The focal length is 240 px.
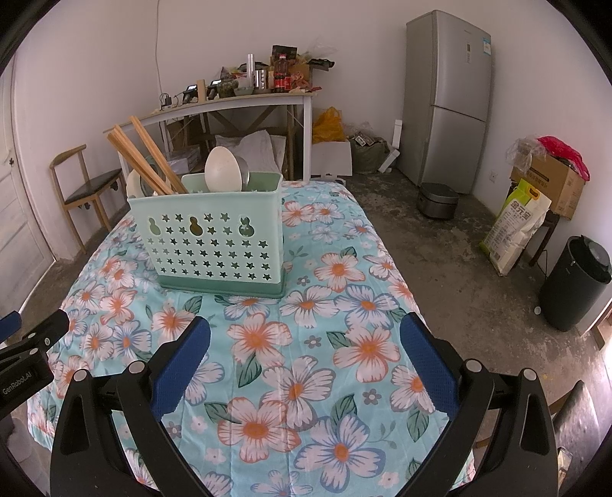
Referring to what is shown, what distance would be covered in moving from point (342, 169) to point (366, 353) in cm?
182.0

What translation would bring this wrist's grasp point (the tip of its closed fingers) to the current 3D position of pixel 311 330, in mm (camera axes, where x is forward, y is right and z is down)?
(124, 10, 51)

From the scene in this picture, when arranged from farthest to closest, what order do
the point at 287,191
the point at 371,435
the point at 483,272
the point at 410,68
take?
1. the point at 410,68
2. the point at 483,272
3. the point at 287,191
4. the point at 371,435

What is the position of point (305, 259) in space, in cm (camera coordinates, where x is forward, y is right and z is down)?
(34.2, 0.4, 0.9)

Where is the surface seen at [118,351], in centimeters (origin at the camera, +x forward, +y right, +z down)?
(20.3, -22.6, 12.2)

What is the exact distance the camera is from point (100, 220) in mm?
1352

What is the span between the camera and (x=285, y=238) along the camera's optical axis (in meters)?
0.37

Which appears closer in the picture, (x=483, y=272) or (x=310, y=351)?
(x=310, y=351)

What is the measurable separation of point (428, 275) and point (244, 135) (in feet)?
5.35

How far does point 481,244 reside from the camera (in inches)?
44.99

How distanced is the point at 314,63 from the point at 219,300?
2.07m

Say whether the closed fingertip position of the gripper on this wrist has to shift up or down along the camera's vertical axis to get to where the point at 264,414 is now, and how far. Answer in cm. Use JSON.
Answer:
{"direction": "down", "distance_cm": 11.3}

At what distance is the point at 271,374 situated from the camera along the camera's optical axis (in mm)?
211

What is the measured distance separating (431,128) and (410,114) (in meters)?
0.38

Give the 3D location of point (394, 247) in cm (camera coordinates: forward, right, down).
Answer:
(121.7, 50.5, -2.7)

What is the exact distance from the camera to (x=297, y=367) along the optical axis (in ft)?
0.72

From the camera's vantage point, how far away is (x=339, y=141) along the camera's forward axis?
182.7 centimetres

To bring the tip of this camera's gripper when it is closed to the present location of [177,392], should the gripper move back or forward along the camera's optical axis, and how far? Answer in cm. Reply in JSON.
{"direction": "back", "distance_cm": 6.6}

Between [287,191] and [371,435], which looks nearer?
[371,435]

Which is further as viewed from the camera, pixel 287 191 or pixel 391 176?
pixel 391 176

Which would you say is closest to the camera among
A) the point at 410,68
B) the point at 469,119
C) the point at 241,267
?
the point at 241,267

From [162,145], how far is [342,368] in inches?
101.08

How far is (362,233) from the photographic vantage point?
39.9cm

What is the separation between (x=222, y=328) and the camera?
0.25 meters

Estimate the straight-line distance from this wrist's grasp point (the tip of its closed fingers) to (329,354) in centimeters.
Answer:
12.5

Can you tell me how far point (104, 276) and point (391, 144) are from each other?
2.39 m

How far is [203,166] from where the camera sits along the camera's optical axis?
4.478ft
